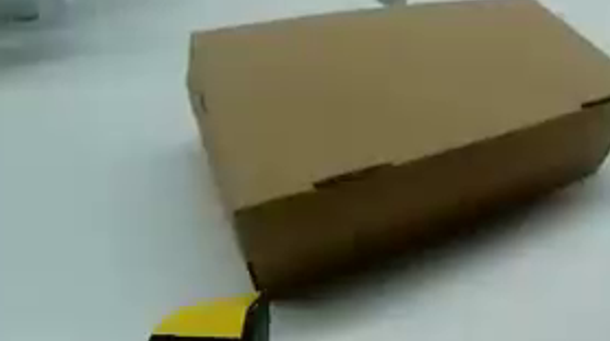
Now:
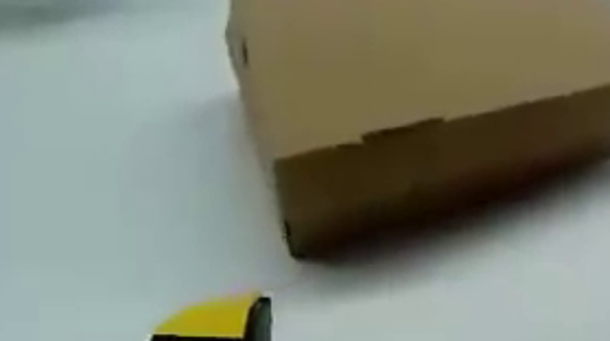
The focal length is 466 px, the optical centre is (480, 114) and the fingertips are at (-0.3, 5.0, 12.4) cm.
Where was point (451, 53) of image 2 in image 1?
[403, 94]
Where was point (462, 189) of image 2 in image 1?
[408, 230]
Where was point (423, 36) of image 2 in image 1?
[376, 78]
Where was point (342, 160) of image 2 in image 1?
[295, 207]
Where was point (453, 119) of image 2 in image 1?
[402, 163]
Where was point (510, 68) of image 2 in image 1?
[460, 107]
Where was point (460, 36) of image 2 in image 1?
[412, 76]
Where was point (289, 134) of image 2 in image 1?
[250, 178]
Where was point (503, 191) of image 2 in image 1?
[459, 226]
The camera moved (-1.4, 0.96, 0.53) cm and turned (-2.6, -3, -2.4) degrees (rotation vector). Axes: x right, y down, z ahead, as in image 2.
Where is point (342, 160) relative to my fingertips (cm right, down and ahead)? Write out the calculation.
Same point in image 1: (295, 207)
Lens distortion: too large to triangulate
Depth ≈ 20.0 cm
Right of the camera ≈ -6.1 cm
Down from the camera ≈ 2.1 cm
Offset = (right, down, depth) - fingertips = (-6.1, 2.1, 20.0) - (-0.3, 5.0, 12.4) = (-5.8, -2.9, 7.6) cm
If I closed now, would that point be between the fingertips? no
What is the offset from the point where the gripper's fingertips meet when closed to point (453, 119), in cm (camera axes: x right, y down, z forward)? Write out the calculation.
Same point in image 1: (402, 163)
Lens distortion: small
Corrected for the turn = (402, 163) rotated by (2.6, 3, 2.4) degrees = (426, 139)
Shift in x = 426 - 453 = -27 px
Pixels from centre = 426 - 480 = -54 px
Depth = (focal length * move right - pixels from centre * move ahead) / shift = (466 * (-1.4) - (-54) * 0.53) / (-27) = (-652.4 - (-28.62)) / (-27) = -623.78 / (-27) = 23.1 cm
Right of the camera = (x - centre x) * depth / focal length = (453 - 480) * 23.1 / 466 = -1.3 cm
Down from the camera = (y - centre y) * depth / focal length = (119 - 114) * 23.1 / 466 = 0.2 cm
Offset = (right, down, depth) - fingertips = (-1.3, 0.2, 23.1) - (-0.3, 5.0, 12.4) = (-1.0, -4.8, 10.7) cm
If I closed now, would that point be between the fingertips? no
